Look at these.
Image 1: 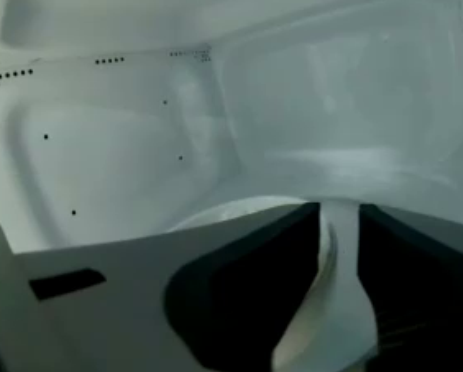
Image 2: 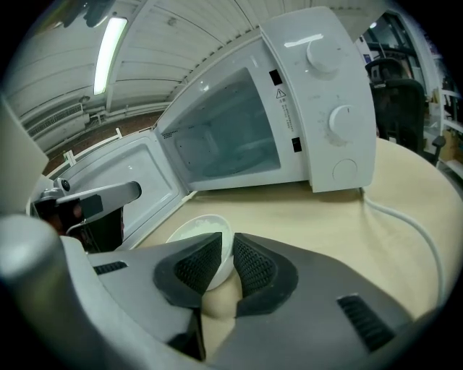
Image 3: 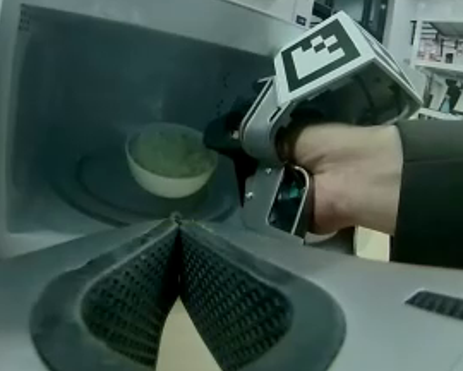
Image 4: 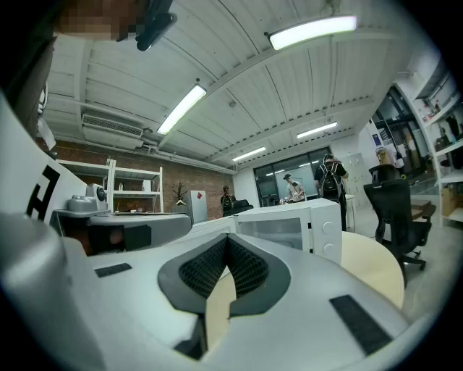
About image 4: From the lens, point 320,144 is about 133 inches away.
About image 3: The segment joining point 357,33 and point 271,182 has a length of 5 inches.
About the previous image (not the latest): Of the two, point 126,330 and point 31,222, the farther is point 31,222.
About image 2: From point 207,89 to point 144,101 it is 149 inches.
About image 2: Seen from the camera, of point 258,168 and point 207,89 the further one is point 258,168.
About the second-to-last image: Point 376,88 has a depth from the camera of 6 inches.
